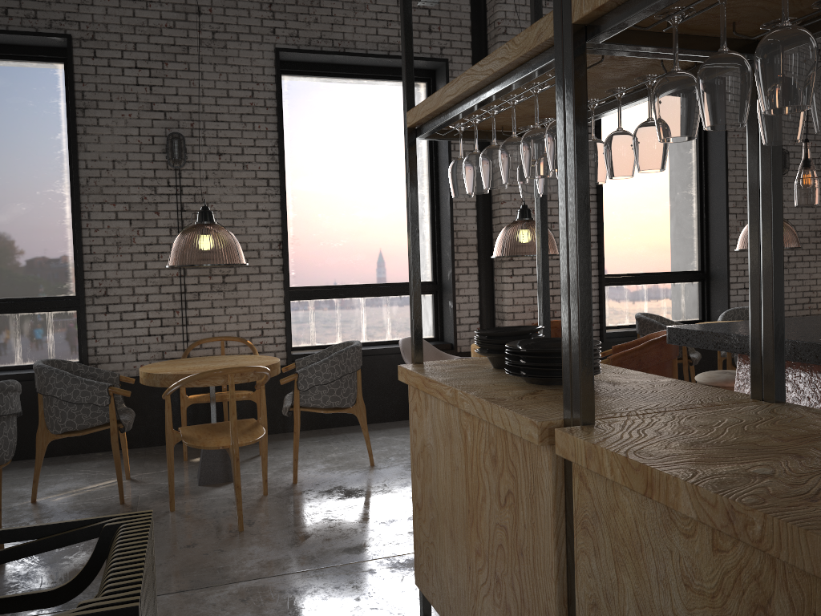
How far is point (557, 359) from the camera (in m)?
2.291
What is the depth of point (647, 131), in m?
1.999
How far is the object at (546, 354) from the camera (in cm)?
231.2
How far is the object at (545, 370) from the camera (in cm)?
231.3
